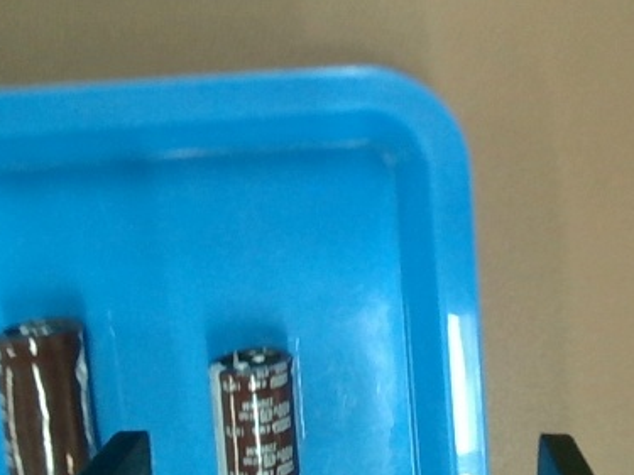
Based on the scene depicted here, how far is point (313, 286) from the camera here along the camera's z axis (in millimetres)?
253

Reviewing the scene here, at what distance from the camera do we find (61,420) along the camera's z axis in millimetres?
236

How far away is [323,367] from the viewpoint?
0.26 m

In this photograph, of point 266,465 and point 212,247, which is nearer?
point 266,465

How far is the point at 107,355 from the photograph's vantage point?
0.845 ft

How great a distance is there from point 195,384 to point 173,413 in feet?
0.05

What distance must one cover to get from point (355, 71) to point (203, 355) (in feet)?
0.40

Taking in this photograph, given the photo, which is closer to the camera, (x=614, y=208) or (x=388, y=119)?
(x=388, y=119)

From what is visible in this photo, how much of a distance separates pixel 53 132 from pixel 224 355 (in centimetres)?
9.5

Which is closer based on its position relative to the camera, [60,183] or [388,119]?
[388,119]

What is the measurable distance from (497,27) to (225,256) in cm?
13.5

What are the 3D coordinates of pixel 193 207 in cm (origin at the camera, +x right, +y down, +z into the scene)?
(-4.5, -1.1, 25.0)

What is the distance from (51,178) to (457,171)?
0.15 metres

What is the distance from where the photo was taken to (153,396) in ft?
0.85

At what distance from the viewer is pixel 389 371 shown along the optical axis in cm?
25.7

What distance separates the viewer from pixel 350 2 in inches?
9.56

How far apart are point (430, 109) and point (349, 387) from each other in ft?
0.37

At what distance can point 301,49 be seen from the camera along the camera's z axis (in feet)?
0.80

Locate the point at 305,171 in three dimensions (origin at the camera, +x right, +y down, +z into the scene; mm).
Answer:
(-4, -25, 248)

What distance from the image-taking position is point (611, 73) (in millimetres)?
243

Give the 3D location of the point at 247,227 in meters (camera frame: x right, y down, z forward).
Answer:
(-0.025, -0.004, 0.251)
